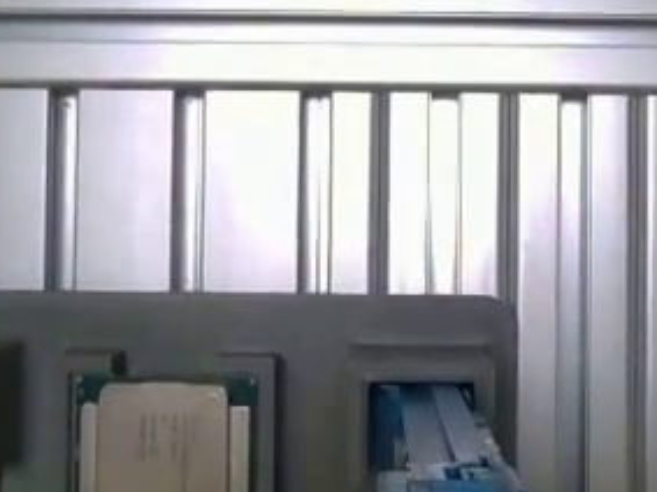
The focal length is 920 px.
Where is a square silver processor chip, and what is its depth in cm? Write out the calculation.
Location: (156, 432)
Opposite edges: (91, 456), (228, 456)
Size in the image = 228 - 91 = 137 px
Real size ≈ 4.0 cm
Distance = focal length × real size / size in the image = 920 × 4.0 / 137 = 26.9 cm
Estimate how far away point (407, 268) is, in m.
0.282
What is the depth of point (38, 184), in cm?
28.2
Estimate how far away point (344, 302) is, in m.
0.276
